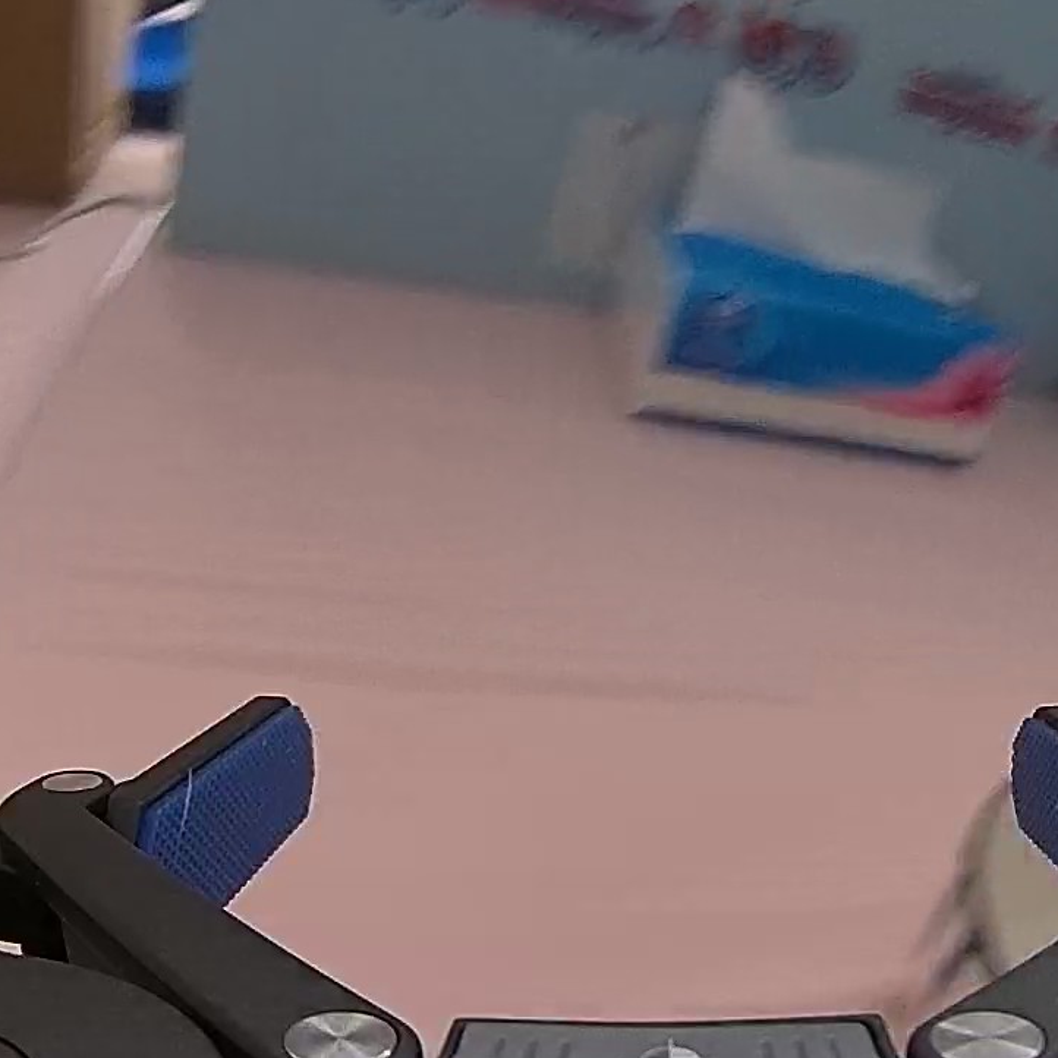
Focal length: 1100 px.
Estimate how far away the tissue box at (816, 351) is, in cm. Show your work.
True size ≈ 6.8 cm
Edge pixels: (804, 434), (828, 270)
Size in pixels = √((828 - 804)² + (434 - 270)²) = 166 px
Distance = focal length × true size / size in pixels = 1100 × 6.8 / 166 = 45.1 cm
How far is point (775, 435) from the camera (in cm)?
45.8
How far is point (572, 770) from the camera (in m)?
0.261
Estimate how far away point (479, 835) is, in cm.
23.4
